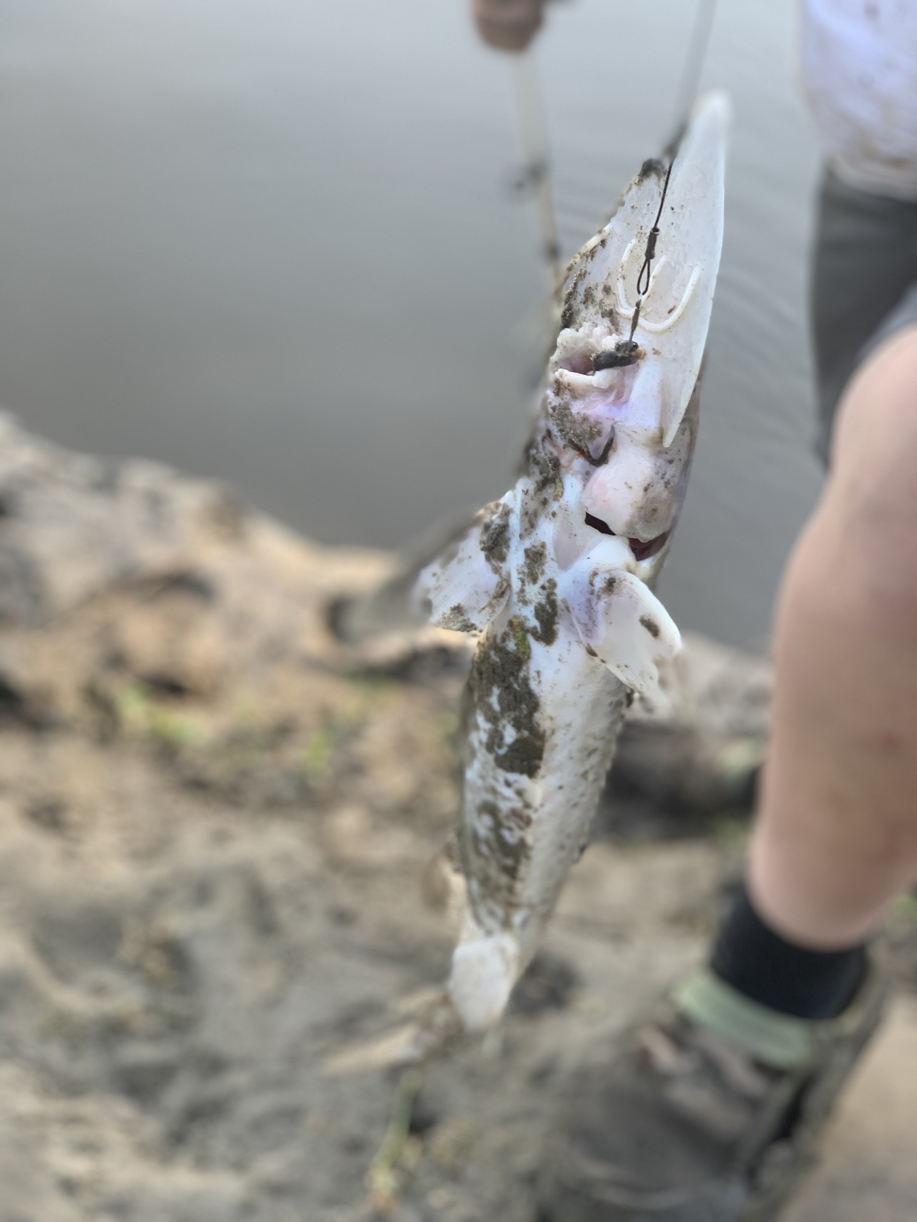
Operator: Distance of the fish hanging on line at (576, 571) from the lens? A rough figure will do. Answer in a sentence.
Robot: Measured from the camera, the fish hanging on line at (576, 571) is 65 cm away.
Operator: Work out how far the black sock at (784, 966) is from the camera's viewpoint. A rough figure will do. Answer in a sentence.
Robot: The depth of the black sock at (784, 966) is 109 cm.
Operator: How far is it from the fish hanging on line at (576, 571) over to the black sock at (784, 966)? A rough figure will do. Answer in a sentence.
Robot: The distance of the fish hanging on line at (576, 571) from the black sock at (784, 966) is about 55 cm.
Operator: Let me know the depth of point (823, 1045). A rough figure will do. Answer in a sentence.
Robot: The z-distance from the camera to point (823, 1045) is 112 cm.
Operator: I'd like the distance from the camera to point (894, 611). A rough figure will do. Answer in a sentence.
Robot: The distance between the lens and point (894, 611) is 87 cm.
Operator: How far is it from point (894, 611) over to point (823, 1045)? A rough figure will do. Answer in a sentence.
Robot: In the real scene, point (894, 611) and point (823, 1045) are separated by 41 cm, point to point.
